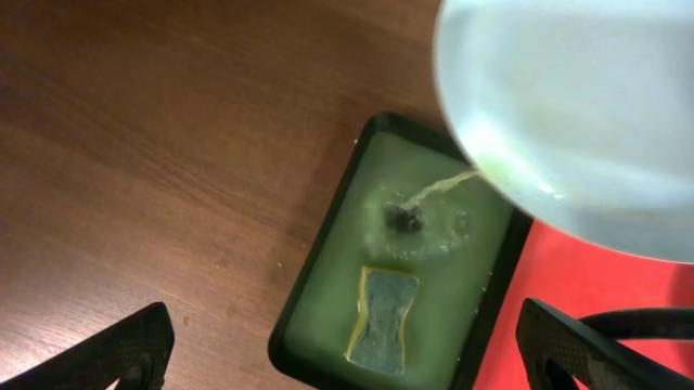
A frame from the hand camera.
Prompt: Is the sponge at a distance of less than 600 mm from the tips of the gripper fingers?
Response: Yep

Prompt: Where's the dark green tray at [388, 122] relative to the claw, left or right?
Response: right

